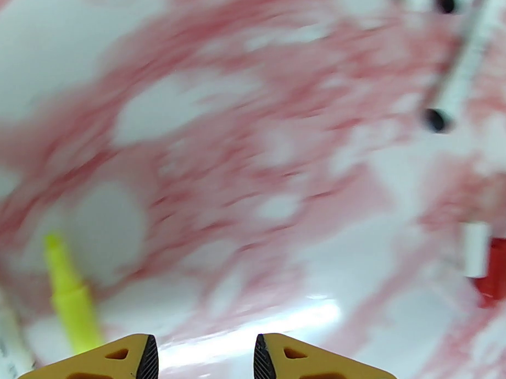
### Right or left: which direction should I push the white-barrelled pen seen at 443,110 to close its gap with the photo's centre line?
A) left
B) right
A) left

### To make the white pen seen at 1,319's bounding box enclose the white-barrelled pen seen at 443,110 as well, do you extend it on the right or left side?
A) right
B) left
A) right

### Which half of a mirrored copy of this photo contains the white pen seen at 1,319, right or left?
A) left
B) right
B) right

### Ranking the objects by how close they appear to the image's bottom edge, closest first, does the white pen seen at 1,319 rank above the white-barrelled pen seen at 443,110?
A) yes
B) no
A) yes

